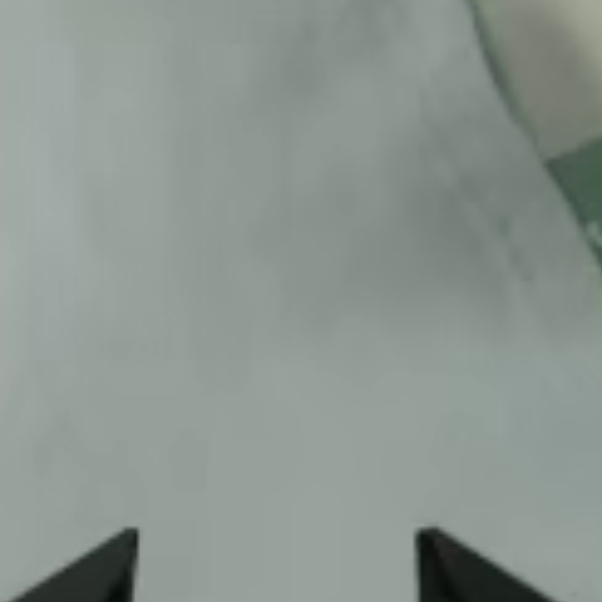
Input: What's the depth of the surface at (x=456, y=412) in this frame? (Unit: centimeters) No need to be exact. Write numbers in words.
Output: Twenty-seven centimetres.
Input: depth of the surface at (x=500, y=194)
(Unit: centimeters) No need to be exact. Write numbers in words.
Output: Twenty-five centimetres.
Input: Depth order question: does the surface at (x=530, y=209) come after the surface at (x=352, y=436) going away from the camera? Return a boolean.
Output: False
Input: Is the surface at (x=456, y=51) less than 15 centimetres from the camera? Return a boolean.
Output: False
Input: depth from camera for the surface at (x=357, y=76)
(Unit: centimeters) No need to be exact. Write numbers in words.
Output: Twenty-seven centimetres.
